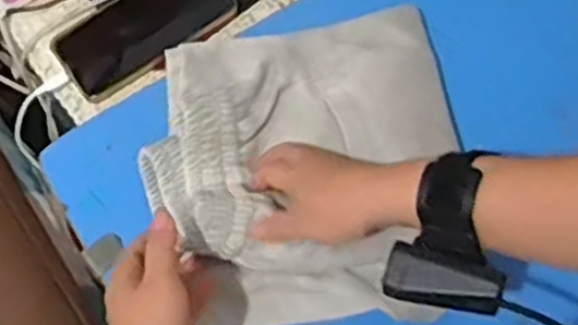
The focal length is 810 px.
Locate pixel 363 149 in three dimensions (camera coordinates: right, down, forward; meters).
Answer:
(0.057, -0.010, 0.625)

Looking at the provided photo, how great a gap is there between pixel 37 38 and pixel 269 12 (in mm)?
213

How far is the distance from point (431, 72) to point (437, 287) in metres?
0.243

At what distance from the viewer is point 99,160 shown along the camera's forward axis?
0.677 meters

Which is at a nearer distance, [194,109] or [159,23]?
[194,109]

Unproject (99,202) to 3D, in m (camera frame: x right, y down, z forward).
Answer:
(-0.155, 0.033, 0.661)

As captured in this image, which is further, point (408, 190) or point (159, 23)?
point (159, 23)

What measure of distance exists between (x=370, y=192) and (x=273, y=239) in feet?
0.304

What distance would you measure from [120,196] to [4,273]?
15.72 inches

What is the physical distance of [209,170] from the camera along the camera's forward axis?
62.5 cm

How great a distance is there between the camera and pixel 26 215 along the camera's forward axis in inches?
40.48

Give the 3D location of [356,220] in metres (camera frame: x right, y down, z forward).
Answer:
(0.043, 0.038, 0.524)

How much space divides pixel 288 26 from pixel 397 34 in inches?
4.38

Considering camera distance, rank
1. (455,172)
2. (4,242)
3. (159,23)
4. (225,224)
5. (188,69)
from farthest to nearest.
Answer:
(4,242), (159,23), (188,69), (225,224), (455,172)

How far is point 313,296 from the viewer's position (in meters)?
0.603

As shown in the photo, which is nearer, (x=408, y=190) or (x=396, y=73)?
(x=408, y=190)

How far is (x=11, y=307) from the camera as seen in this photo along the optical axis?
38.19 inches

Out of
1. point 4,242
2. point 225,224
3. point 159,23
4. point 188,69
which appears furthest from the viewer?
point 4,242

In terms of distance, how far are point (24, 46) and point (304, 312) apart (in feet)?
1.195

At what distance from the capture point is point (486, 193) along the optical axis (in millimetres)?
483

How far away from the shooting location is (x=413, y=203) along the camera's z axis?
0.502m

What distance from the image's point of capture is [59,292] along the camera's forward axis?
1.003m

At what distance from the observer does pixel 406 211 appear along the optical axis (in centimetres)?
50.6
